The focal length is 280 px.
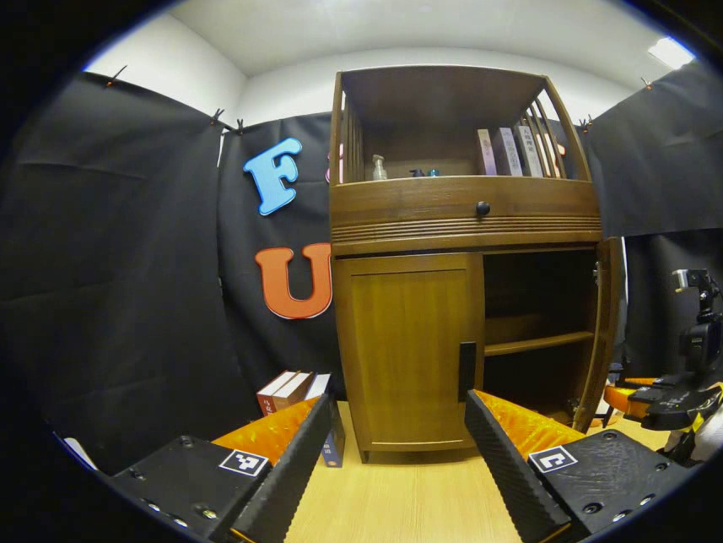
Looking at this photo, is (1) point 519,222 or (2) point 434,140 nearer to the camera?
(1) point 519,222

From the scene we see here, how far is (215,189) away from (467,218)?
930mm

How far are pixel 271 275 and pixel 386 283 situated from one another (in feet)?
2.05

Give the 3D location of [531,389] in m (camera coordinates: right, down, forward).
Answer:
(0.487, 0.399, 0.608)

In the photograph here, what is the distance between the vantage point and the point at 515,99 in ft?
1.69

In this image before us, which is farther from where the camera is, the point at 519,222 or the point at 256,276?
the point at 256,276

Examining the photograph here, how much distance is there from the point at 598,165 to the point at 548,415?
1193 millimetres

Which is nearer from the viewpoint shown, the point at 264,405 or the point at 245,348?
the point at 264,405

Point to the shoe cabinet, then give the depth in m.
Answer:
(455, 250), 0.434 m

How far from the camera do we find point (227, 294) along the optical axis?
96.5cm

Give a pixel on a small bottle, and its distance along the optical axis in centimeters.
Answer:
(379, 169), 77.3 centimeters

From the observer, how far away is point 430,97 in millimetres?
582

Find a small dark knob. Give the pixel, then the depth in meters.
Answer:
(482, 208), 0.403 meters

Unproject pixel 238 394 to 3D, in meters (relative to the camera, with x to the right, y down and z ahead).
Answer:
(-0.503, 0.531, 0.879)

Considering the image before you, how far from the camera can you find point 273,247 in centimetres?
95.8

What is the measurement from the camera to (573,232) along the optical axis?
15.04 inches

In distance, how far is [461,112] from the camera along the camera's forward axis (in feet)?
2.09

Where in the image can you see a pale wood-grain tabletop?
(405, 512)

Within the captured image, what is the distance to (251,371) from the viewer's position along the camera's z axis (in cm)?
97.7

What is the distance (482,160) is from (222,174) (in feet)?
3.16

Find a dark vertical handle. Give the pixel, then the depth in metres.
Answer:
(466, 368), 0.425 metres

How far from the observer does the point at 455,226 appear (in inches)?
16.92
